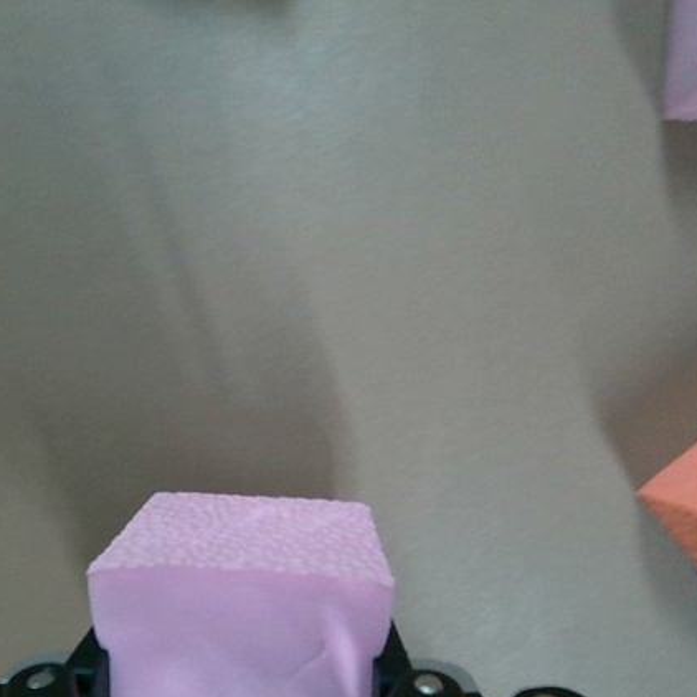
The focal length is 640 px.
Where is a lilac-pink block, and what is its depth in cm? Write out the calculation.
Location: (243, 610)
Opposite edges: (101, 643), (382, 643)
Size in the image = 382 - 101 = 281 px
Real size ~ 5.4 cm
Depth = focal length * real size / size in the image = 640 * 5.4 / 281 = 12.3 cm
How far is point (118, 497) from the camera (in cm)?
19.9
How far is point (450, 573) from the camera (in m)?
0.201
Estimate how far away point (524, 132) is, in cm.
19.2
